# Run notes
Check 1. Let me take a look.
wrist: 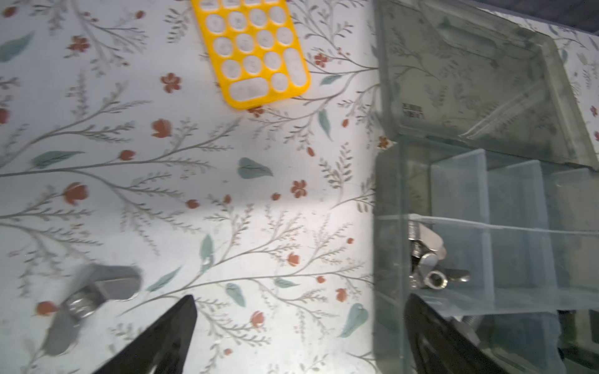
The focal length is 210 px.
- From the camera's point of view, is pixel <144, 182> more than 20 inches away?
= nope
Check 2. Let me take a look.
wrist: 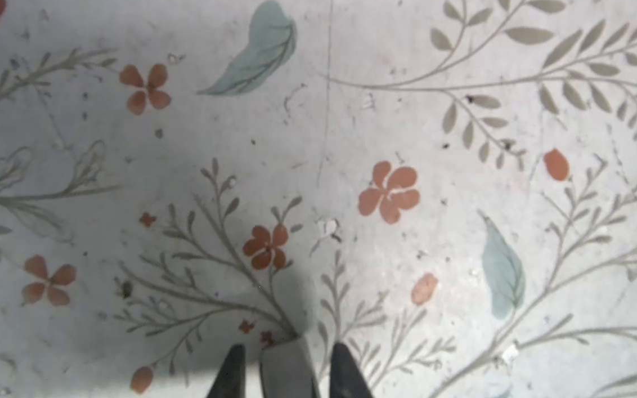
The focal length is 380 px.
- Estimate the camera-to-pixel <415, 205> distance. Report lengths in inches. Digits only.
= 4.3
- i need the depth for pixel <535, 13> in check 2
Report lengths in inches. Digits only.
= 3.9
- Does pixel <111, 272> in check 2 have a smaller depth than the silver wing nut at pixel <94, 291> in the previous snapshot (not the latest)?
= yep
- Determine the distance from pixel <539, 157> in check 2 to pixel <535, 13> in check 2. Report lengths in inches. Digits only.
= 1.4
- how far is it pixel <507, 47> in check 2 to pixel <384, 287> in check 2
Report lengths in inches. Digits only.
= 2.7
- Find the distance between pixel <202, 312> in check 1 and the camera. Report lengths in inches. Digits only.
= 6.6
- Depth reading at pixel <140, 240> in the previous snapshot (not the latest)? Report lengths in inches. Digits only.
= 6.4
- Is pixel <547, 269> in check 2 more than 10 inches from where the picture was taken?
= nope
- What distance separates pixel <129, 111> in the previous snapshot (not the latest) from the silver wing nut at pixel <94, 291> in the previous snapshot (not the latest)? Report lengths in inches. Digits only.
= 5.0
